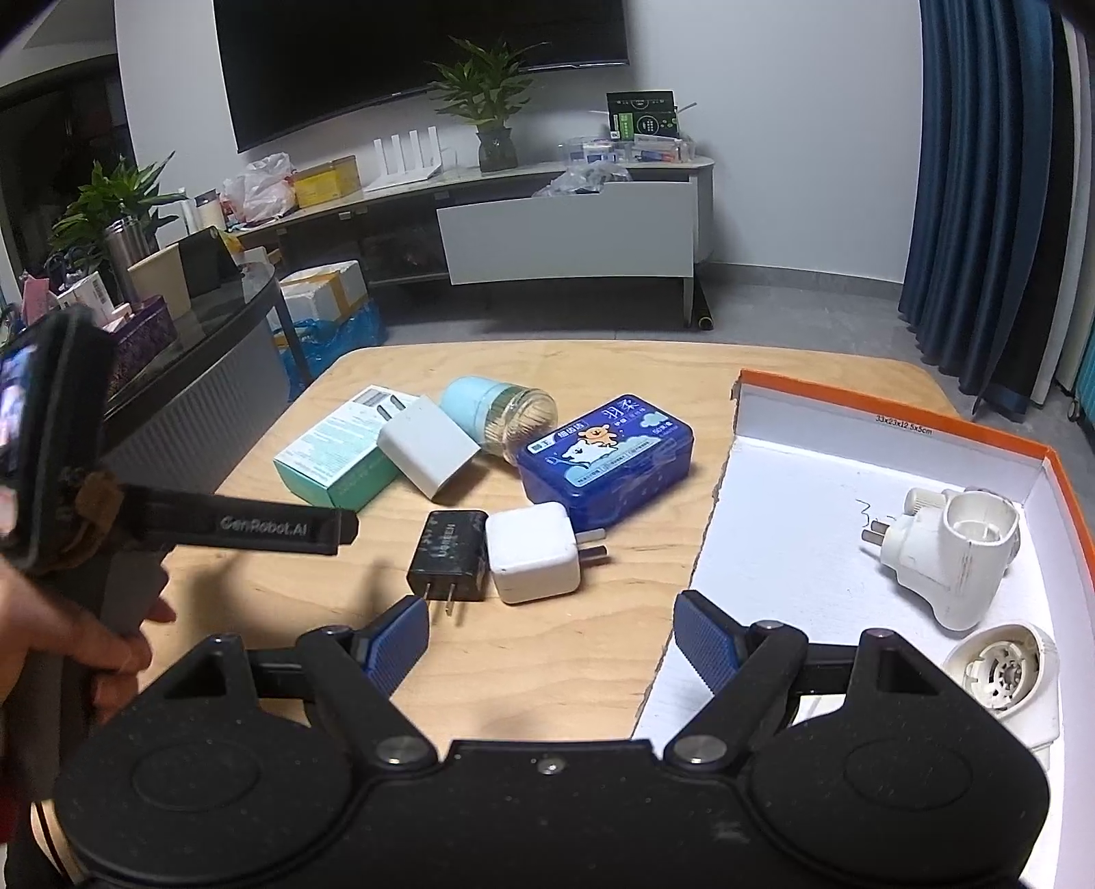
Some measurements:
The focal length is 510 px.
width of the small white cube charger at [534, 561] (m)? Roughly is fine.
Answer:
about 0.04m
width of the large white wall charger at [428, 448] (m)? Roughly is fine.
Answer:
about 0.05m
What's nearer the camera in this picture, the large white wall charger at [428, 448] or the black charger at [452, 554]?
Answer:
the black charger
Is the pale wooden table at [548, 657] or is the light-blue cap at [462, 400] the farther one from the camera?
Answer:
the light-blue cap
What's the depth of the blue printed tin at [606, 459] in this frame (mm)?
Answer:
about 264mm
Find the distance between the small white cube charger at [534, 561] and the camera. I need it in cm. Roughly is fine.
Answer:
about 22cm
